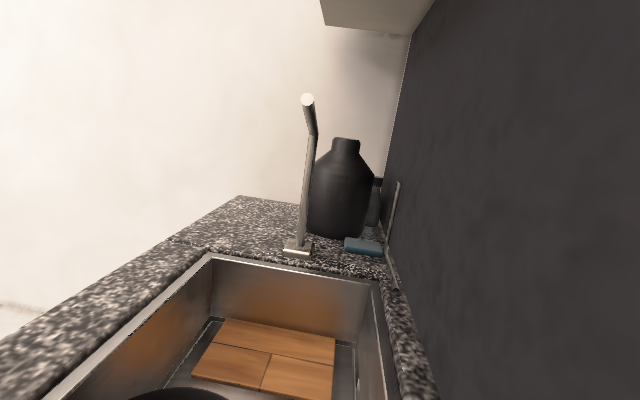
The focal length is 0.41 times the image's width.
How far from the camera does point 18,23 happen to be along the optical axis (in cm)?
119.3

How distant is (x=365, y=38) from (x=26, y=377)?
4.059 feet

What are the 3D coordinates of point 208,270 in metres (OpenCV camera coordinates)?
(-0.264, 0.167, 0.658)

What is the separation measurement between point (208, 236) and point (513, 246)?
692mm

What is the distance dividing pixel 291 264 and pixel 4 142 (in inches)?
65.12

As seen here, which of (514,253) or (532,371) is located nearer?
(532,371)

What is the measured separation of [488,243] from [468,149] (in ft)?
0.472

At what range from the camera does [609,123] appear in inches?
7.06

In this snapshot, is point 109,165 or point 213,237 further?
point 109,165

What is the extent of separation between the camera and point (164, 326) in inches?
19.94

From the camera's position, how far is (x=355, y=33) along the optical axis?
3.527 feet

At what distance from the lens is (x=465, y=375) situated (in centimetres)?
29.9

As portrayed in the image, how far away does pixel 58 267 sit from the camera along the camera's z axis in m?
1.495

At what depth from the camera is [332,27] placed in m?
1.078

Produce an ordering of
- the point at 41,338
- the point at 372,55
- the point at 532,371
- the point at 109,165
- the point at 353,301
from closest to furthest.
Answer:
the point at 532,371
the point at 41,338
the point at 353,301
the point at 372,55
the point at 109,165

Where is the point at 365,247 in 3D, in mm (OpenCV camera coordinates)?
(128, 133, 779)

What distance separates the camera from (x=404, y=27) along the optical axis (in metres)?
0.905

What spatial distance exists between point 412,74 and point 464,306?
731mm

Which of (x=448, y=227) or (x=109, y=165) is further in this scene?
(x=109, y=165)

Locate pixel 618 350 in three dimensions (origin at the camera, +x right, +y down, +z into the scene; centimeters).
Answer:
(16.4, 8.3, 15.3)

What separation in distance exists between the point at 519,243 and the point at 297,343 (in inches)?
21.79

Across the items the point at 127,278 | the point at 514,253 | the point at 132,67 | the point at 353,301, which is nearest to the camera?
the point at 514,253

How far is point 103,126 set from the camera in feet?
4.169
